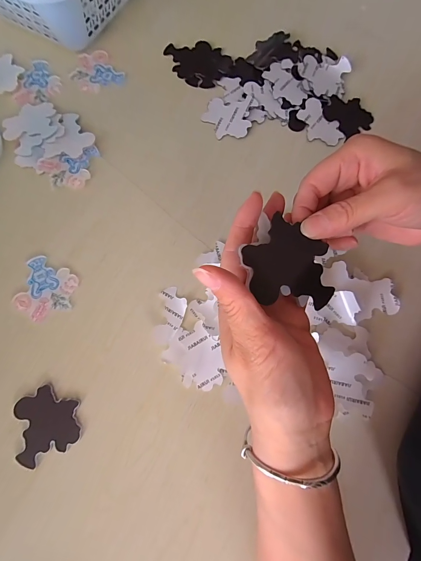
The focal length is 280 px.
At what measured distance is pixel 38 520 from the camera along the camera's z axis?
9.75 inches

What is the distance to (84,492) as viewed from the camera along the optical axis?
0.827ft

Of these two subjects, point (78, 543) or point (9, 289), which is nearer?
point (78, 543)

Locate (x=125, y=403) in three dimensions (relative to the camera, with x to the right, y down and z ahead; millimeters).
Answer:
(-81, 117, 265)

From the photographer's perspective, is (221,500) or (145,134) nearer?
(221,500)

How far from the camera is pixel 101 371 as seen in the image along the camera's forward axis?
273mm

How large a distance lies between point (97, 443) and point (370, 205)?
29.5 centimetres

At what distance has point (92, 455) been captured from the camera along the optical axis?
259 millimetres

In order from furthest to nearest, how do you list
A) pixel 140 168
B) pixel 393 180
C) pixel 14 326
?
pixel 140 168, pixel 14 326, pixel 393 180

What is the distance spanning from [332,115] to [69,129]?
31.7 cm

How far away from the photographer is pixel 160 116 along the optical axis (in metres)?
0.348

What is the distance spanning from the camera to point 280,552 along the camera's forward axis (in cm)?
16.5

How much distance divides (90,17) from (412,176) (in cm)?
41.6

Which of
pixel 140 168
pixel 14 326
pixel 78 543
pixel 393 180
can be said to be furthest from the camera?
pixel 140 168

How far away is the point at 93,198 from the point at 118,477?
284mm

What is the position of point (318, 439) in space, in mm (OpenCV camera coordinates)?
(62, 91, 162)

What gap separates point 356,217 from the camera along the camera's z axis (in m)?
0.171

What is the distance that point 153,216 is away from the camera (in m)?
0.316

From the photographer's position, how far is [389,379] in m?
0.278

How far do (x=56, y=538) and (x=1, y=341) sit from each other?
186mm

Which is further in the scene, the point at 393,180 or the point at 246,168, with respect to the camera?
the point at 246,168

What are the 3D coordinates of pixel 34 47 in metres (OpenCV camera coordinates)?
(-0.234, -0.310, 0.374)

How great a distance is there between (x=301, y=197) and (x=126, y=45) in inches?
14.17
